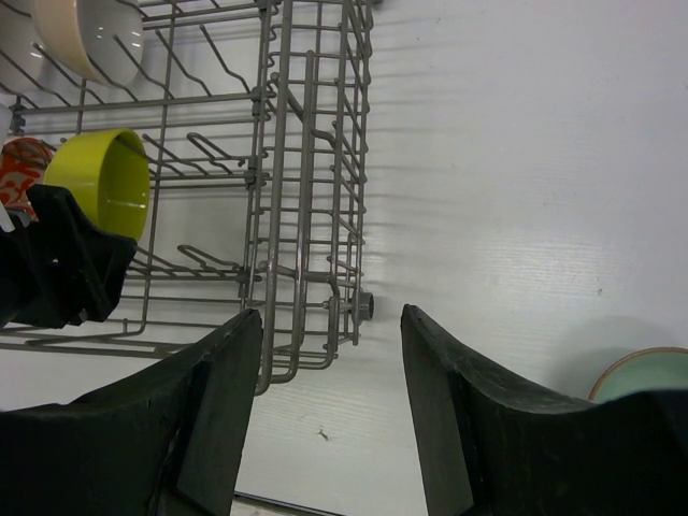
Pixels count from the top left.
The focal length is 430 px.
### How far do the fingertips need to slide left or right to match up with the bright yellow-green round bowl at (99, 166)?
Left by 16.9 centimeters

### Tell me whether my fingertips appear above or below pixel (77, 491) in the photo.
Above

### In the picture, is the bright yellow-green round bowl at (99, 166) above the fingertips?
Yes

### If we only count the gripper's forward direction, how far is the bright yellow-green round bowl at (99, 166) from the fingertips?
Roughly 16.4 centimeters

